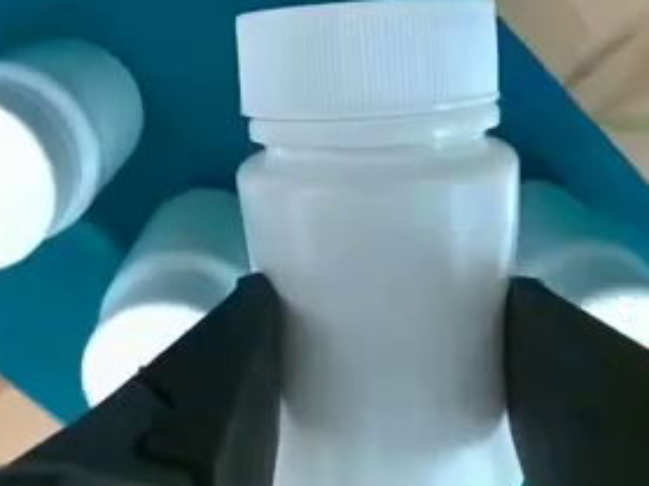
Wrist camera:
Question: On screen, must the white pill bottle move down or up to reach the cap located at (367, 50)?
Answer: Up.

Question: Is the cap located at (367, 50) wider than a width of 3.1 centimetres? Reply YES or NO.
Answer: NO.

